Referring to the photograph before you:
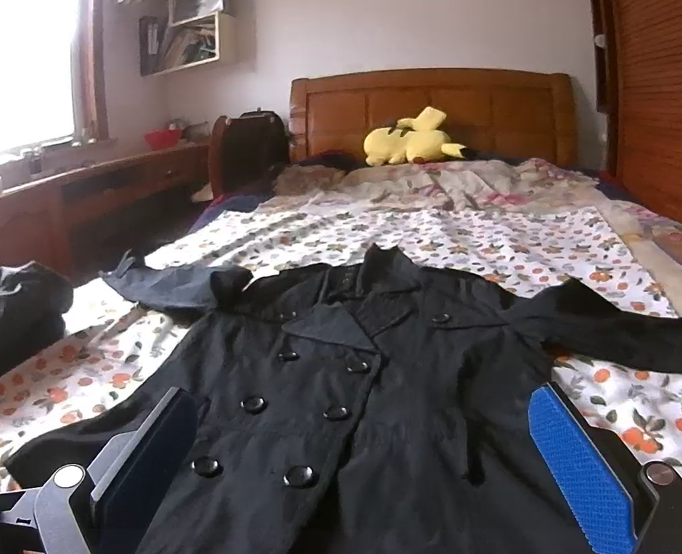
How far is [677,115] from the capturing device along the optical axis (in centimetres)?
88.1

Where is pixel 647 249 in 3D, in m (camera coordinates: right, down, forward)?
(0.610, -0.054, 0.652)

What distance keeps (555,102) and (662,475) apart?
2.178 metres

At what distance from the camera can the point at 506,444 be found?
29.9 cm

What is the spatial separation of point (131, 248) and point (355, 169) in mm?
1075

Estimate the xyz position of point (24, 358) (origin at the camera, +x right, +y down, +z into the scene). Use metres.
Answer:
(-0.503, 0.128, 0.497)

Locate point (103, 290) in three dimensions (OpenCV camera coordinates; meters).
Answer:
(-0.533, 0.030, 0.811)

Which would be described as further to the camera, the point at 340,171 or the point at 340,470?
the point at 340,171

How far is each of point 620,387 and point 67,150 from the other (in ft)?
7.073

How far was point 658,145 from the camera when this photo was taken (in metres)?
1.053

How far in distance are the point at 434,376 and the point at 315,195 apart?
124.9 centimetres

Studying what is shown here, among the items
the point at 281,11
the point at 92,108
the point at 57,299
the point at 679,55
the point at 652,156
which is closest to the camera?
the point at 57,299

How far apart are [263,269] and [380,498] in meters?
0.620

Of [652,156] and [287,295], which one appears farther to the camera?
[652,156]

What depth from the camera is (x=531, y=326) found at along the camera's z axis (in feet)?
1.557

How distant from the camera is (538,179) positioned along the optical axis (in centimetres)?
152.6

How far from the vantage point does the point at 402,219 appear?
1.151 meters

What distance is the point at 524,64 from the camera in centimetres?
178.4

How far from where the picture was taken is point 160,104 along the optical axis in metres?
2.239

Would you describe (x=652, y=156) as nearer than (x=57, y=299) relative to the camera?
No

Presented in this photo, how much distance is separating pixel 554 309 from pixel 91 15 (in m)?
2.407

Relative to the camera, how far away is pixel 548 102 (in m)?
1.755

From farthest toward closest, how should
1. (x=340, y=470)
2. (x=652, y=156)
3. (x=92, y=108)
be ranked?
(x=92, y=108), (x=652, y=156), (x=340, y=470)
